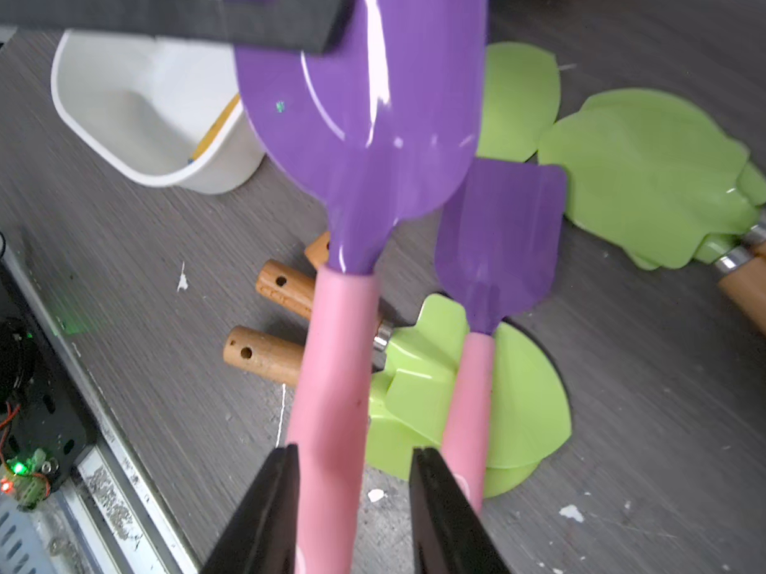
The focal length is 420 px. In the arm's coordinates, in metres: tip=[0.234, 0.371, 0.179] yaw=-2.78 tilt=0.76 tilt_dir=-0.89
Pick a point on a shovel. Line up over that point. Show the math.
Shovel: pixel (666, 188)
Where the gripper would land: (441, 392)
Offset right in the picture ≈ 0.121 m
Offset up in the picture ≈ 0.099 m
Picture right, in the arm's axes = (cos(yaw), sin(yaw)) = (cos(-2.78), sin(-2.78)) = (-0.935, -0.354)
Picture up, in the arm's axes = (-sin(yaw), cos(yaw)) = (0.354, -0.935)
Move = offset right × picture right + offset up × picture up = 0.121 × (-0.935, -0.354) + 0.099 × (0.354, -0.935) = (-0.078, -0.135) m
Target = tip + move = (0.234, 0.371) + (-0.078, -0.135) = (0.156, 0.236) m
Distance to move = √((-0.078)² + (-0.135)²) = 0.156 m
Lined up before moving (within 0.02 m)? 0.156 ≥ 0.02, so no
